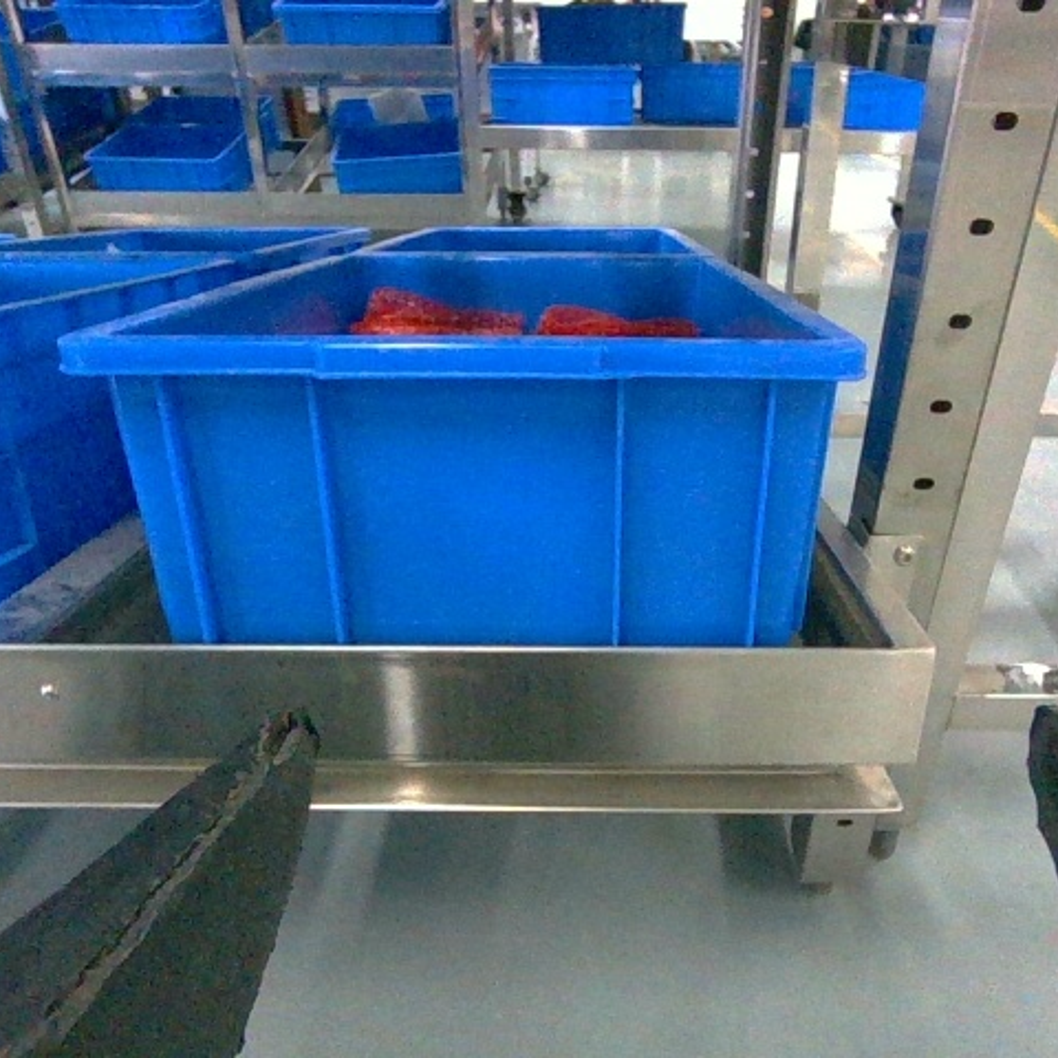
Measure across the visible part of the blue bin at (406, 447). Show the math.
Real size ≈ 32.6 cm
Edges: (125, 445), (824, 451)
Apparent size = √((824 - 125)² + (451 - 445)²) = 699 px
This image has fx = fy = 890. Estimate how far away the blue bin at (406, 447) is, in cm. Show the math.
Depth = focal length · real size / apparent size = 890 · 32.6 / 699 = 41.5 cm
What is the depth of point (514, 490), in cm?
41.6
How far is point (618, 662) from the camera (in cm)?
44.3
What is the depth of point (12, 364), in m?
0.498
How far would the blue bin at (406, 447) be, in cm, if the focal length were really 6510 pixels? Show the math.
Depth = focal length · real size / apparent size = 6510 · 32.6 / 699 = 303.6 cm
